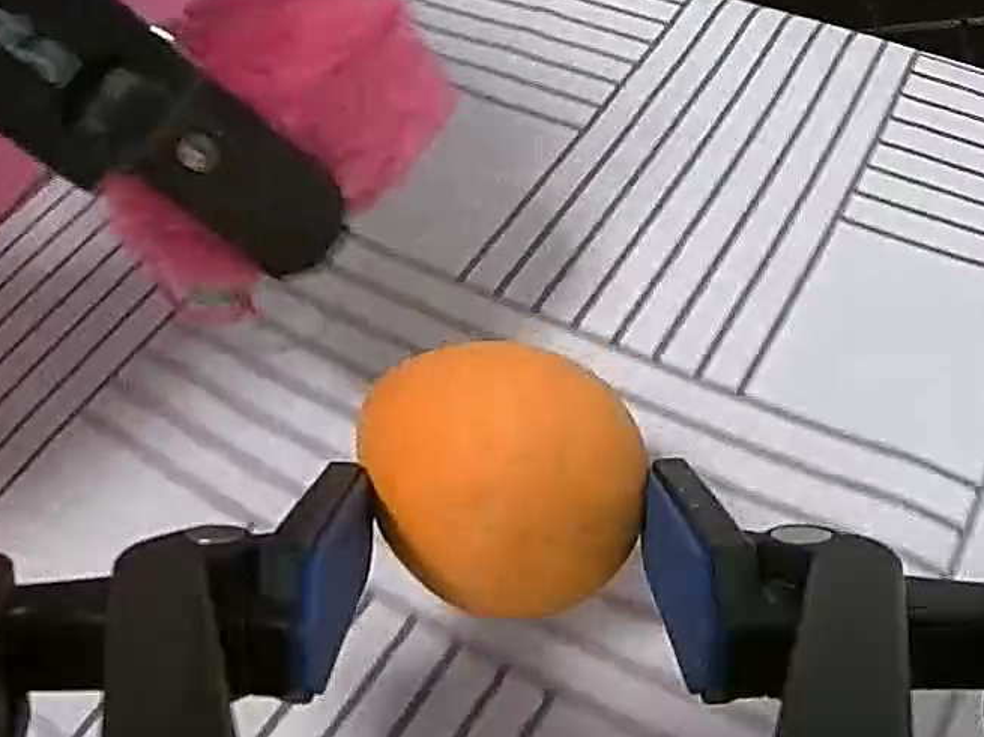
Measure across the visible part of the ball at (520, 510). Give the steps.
Physical span ~ 3.8 cm
Opposite edges: (466, 344), (554, 613)
Apparent span = sqrt((554 - 466)**2 + (613 - 344)**2) = 283 px
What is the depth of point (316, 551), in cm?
11.1
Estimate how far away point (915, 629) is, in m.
0.087
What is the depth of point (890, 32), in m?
0.787
